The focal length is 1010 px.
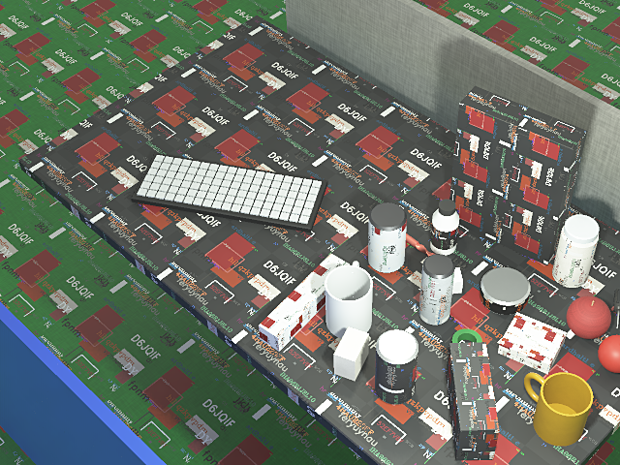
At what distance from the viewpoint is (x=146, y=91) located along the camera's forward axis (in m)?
2.17

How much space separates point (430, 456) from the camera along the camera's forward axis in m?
1.56

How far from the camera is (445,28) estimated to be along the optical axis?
2.05 meters

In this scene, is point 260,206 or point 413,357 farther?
point 260,206

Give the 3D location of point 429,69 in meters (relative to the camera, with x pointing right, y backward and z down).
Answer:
(0.256, -2.156, -0.349)

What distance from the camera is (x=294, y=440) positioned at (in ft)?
7.49

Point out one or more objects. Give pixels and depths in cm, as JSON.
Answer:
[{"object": "can", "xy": [387, 237], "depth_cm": 173.3}, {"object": "bottle", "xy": [445, 228], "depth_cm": 177.9}]

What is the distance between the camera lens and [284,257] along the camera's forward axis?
1.84 meters

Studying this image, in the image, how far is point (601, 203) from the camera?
2003 millimetres

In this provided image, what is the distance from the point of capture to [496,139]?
1.68m

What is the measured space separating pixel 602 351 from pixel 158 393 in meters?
1.13

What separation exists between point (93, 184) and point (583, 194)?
3.207 ft

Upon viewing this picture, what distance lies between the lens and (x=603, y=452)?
2237 millimetres

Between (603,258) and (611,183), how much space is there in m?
0.20

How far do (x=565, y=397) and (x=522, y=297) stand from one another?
19.8 centimetres

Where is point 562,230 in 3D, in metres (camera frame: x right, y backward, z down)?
(0.429, -1.713, -0.004)

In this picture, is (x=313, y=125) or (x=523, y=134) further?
(x=313, y=125)

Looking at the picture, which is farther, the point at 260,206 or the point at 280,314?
the point at 260,206
